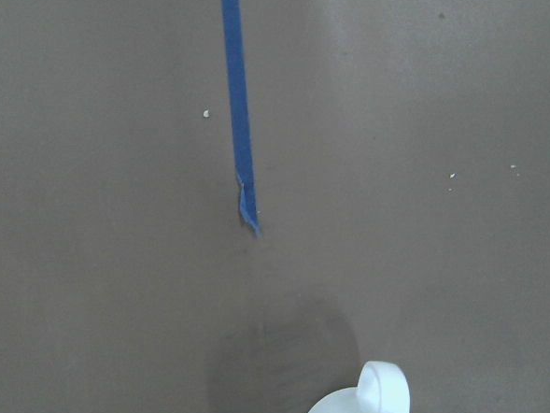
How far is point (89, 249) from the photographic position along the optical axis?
23.6 centimetres

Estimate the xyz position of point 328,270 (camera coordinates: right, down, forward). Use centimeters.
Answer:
(2.9, 3.5, 23.9)

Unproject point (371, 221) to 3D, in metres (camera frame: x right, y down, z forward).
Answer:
(0.053, 0.009, 0.240)

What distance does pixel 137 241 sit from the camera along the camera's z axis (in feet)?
0.776

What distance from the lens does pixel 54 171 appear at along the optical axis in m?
0.236

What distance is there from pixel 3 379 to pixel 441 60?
297 millimetres

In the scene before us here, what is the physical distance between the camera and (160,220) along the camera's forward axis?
23.7cm

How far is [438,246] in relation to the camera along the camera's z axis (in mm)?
241

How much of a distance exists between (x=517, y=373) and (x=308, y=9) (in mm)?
234

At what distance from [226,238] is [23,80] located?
139 millimetres

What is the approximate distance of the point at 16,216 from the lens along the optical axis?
0.235 m

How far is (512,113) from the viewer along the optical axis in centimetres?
24.3

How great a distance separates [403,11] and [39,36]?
0.659 ft

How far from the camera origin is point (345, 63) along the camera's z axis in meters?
0.240

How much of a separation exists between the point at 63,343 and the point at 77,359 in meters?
0.011

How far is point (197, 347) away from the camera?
0.778ft

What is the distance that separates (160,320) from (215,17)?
0.555ft

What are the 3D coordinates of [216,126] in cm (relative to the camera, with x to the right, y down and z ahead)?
(-3.2, -4.4, 23.8)
